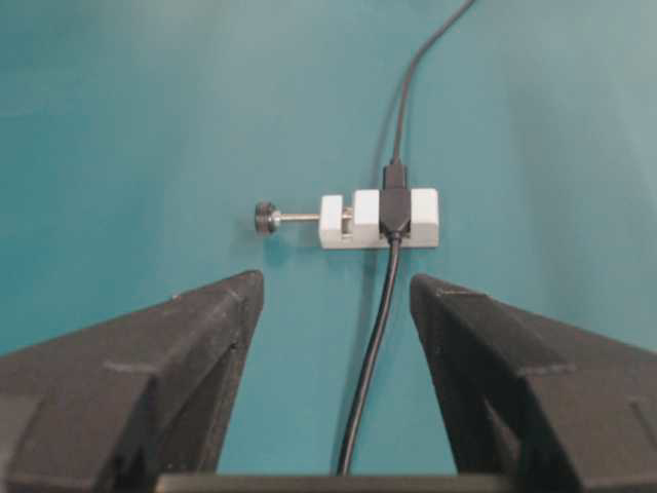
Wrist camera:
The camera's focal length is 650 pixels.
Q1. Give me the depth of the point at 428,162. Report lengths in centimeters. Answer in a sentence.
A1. The distance from the camera to the point at 428,162 is 37.0 cm.

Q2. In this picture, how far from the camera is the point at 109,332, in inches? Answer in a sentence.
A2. Seen from the camera, the point at 109,332 lies at a depth of 3.6 in.

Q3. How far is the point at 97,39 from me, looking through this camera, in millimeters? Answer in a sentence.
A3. The distance from the camera to the point at 97,39 is 480 mm.

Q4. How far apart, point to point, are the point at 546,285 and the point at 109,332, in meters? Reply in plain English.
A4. Straight-line distance, the point at 546,285 to the point at 109,332: 0.265 m.

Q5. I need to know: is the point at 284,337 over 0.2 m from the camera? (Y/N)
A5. Y.

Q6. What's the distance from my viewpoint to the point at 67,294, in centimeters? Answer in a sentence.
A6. From where the picture was taken, the point at 67,294 is about 34.6 cm away.

